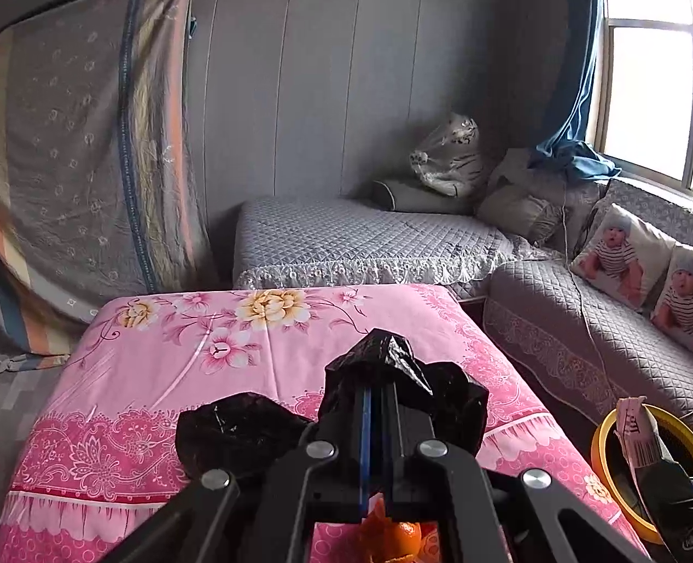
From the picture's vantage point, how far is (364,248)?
120.6 cm

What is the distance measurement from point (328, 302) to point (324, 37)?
5.590ft

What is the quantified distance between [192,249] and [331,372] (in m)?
1.444

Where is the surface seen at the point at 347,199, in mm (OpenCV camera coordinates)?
(2, -486, 1970)

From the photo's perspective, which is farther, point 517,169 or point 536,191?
point 517,169

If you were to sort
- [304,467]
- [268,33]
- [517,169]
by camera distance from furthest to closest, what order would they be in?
[517,169], [268,33], [304,467]

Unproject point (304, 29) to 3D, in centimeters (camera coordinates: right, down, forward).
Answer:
(-26.9, -140.9, 148.9)

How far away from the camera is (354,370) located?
0.383ft

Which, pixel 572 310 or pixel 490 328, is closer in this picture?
pixel 572 310

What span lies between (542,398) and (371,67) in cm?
192.8

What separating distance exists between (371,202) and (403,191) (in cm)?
22.3

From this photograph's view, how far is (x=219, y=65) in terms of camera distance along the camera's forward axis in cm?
144.9

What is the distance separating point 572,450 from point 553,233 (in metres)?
1.471

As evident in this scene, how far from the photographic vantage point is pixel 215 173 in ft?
5.641

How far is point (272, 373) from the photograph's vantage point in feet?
1.441

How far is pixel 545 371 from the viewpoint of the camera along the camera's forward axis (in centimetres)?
96.5

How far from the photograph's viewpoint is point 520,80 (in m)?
1.981

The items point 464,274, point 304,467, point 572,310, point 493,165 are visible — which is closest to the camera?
point 304,467

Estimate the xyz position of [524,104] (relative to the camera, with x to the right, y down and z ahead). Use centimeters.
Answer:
(131.2, -136.7, 203.4)

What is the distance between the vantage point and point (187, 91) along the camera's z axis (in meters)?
1.454

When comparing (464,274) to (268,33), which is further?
(268,33)

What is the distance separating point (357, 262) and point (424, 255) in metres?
0.282

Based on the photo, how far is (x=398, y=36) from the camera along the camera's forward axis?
1645mm
